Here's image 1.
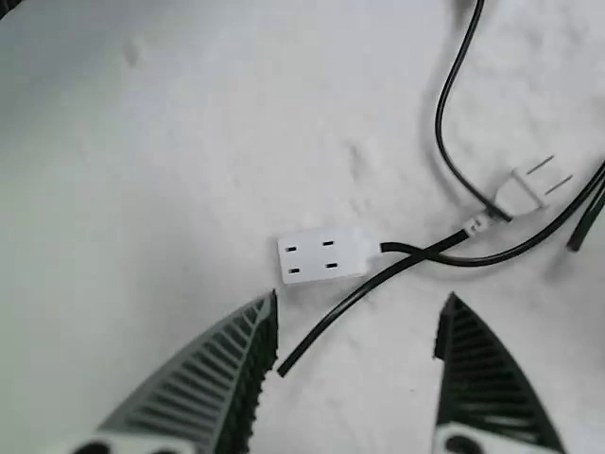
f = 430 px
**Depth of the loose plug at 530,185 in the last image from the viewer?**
The scene depth at the loose plug at 530,185 in the last image is 0.210m.

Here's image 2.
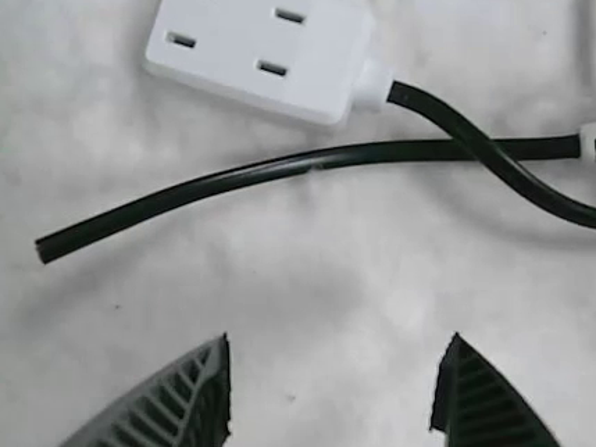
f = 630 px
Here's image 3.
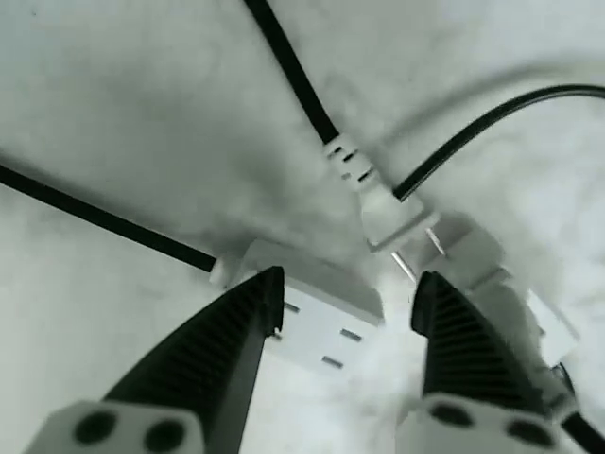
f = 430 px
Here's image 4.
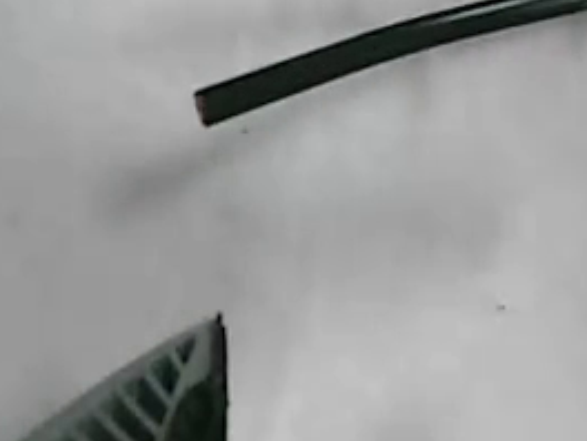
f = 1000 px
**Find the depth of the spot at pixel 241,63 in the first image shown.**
The spot at pixel 241,63 in the first image shown sits 0.279m from the camera.

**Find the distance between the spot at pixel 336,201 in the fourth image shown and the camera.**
The estimated depth of the spot at pixel 336,201 in the fourth image shown from the camera is 0.163m.

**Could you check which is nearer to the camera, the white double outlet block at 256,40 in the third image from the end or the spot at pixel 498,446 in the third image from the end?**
Between the spot at pixel 498,446 in the third image from the end and the white double outlet block at 256,40 in the third image from the end, the nearer to the camera turns out to be the spot at pixel 498,446 in the third image from the end.

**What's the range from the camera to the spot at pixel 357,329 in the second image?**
The depth of the spot at pixel 357,329 in the second image is 0.154m.

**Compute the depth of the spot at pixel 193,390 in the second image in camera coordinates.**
The photo places the spot at pixel 193,390 in the second image at a depth of 0.102m.

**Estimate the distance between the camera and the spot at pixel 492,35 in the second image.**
The spot at pixel 492,35 in the second image lies at roughly 0.154m from the camera.

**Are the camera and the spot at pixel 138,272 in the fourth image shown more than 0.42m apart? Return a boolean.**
False

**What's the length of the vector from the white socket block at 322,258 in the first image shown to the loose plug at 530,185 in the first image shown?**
The real-world distance between the white socket block at 322,258 in the first image shown and the loose plug at 530,185 in the first image shown is approximately 0.109m.

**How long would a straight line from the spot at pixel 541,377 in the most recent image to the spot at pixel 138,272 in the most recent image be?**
The Euclidean distance from the spot at pixel 541,377 in the most recent image to the spot at pixel 138,272 in the most recent image measures 0.067m.

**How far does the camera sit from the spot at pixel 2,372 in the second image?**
The estimated depth of the spot at pixel 2,372 in the second image from the camera is 0.163m.

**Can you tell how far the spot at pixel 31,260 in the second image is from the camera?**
From the lens, the spot at pixel 31,260 in the second image is about 0.163m away.

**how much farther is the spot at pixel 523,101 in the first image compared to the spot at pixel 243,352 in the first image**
The difference in camera distance, the spot at pixel 523,101 in the first image minus the spot at pixel 243,352 in the first image, is 0.114m.

